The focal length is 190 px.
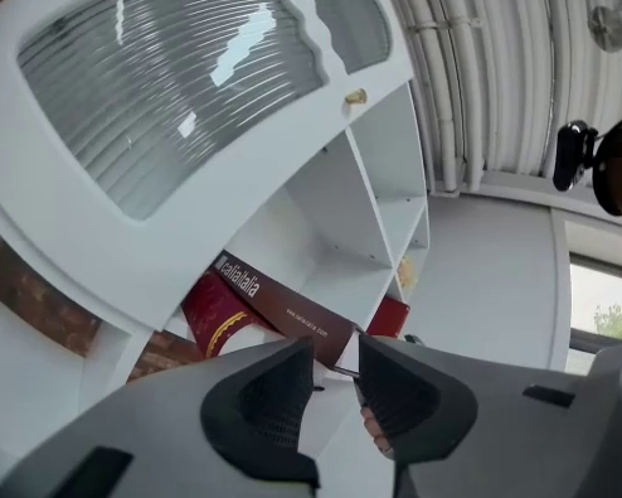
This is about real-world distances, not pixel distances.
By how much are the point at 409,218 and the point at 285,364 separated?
1.996 feet

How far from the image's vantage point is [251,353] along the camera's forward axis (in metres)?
0.088

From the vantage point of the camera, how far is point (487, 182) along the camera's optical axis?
100.0 centimetres

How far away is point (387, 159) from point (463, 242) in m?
0.860

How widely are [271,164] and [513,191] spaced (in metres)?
1.651

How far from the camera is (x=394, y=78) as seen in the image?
0.274m

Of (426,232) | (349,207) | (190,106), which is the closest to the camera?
(190,106)

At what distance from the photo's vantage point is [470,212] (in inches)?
42.05

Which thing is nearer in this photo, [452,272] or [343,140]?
[343,140]

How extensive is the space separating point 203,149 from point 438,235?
1.349 m

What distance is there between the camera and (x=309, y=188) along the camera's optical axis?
41.8 centimetres

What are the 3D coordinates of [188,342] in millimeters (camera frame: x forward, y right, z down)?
(445, -330, 246)

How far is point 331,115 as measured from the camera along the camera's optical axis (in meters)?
0.199

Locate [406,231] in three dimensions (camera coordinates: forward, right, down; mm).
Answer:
(543, 295, -54)

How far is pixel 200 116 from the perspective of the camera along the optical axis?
121 millimetres

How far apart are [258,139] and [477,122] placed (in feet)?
3.845

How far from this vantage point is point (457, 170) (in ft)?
3.590

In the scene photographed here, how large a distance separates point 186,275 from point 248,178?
0.094m

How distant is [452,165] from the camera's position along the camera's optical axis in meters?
0.928

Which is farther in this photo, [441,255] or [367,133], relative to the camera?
[441,255]

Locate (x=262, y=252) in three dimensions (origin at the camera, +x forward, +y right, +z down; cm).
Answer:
(47.7, -12.2, 1.0)

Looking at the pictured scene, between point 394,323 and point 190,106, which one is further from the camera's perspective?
point 394,323

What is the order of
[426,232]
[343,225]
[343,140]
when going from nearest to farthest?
1. [343,140]
2. [343,225]
3. [426,232]
